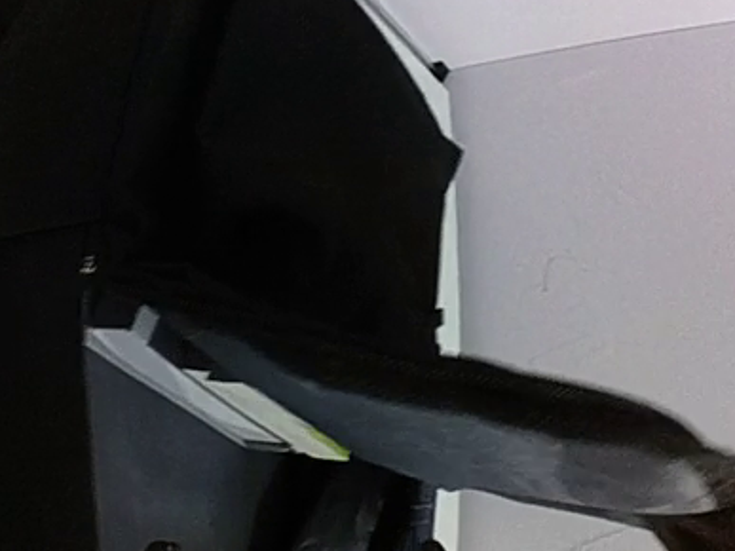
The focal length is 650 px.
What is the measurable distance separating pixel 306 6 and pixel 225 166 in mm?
87

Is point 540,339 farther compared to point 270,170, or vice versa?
point 540,339

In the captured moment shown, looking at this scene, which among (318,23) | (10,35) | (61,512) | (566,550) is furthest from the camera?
(566,550)

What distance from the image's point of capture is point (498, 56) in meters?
0.849

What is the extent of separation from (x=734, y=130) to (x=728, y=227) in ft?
0.405

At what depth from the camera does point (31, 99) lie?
0.667 feet

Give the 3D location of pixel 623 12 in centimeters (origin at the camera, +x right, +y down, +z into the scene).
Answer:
(33.0, -32.4, 72.9)

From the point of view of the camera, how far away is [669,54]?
2.491 feet

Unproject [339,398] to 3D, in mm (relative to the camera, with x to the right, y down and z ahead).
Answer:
(-6, 28, 147)

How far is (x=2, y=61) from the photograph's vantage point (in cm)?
21.4

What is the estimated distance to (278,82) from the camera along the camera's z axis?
0.814 ft

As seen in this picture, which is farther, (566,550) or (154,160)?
(566,550)

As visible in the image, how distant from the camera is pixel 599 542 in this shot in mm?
723

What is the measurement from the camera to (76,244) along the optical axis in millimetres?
185

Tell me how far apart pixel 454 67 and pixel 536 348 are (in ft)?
1.322

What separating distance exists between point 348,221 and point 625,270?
573 millimetres

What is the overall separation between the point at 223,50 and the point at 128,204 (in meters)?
0.073

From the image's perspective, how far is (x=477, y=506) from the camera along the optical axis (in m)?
0.793

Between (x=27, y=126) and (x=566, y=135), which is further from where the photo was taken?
(x=566, y=135)

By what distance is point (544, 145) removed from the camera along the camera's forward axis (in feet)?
2.698

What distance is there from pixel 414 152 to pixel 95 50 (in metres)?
0.204

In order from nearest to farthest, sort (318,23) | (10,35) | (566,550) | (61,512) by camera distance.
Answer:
(61,512)
(10,35)
(318,23)
(566,550)

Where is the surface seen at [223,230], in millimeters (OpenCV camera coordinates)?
(-53, -16, 233)
